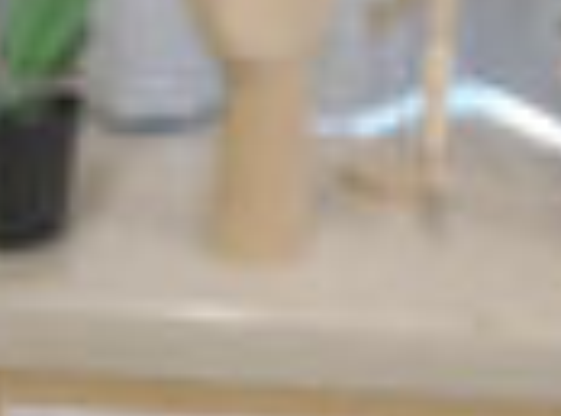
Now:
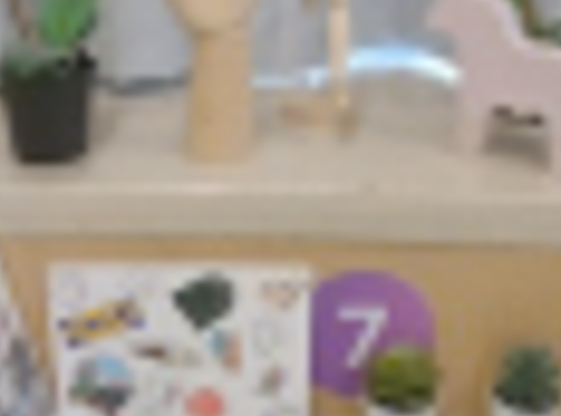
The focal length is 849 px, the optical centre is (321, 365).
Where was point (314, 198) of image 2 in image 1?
[403, 335]
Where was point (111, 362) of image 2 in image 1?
out of view
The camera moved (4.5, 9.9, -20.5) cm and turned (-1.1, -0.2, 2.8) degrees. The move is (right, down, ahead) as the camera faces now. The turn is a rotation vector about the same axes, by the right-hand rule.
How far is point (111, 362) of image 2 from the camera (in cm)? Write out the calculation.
In image 1: out of view, so can't triangulate
Estimated depth ≈ 66.8 cm
